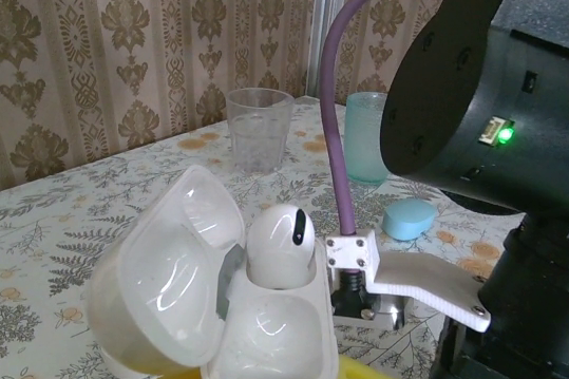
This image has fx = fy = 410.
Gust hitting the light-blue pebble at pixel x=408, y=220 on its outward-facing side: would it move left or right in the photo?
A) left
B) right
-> A)
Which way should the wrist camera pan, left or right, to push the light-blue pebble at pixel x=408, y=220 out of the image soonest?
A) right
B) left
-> B)
